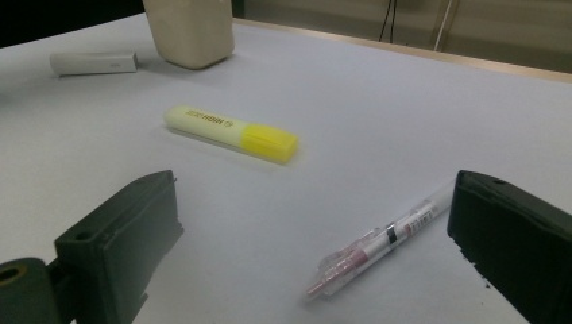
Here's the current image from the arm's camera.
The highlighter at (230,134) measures 2.3 centimeters across.
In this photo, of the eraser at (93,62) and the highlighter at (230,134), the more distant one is the eraser.
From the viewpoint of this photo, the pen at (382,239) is 15.9 centimeters away.
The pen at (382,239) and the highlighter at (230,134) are 13.6 centimeters apart.
